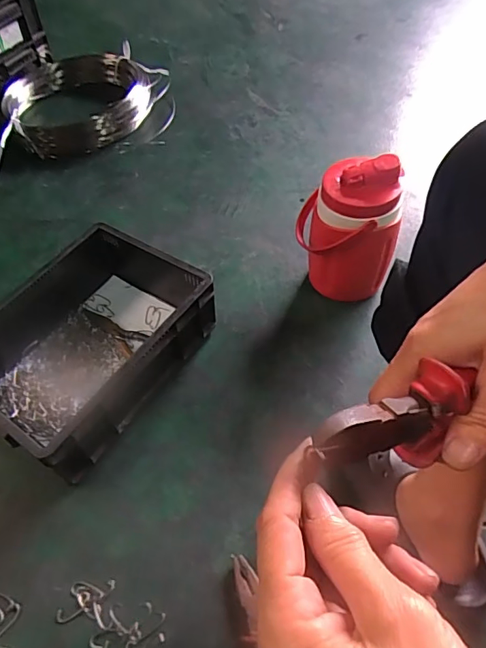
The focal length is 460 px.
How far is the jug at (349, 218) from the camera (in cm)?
71.3
